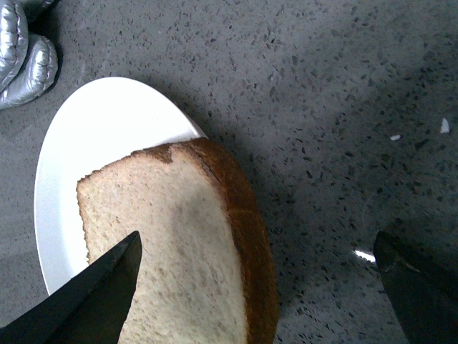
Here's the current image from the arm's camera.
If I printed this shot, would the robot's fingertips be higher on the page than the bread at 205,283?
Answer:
Yes.
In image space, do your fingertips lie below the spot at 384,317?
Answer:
No.
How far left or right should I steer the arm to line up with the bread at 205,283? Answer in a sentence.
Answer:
The sideways correction needed to align the end effector with the bread at 205,283 is 1.6 cm left.
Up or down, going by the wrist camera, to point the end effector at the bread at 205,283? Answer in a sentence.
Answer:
To be aimed dead at the bread at 205,283, I should move in my camera view down.
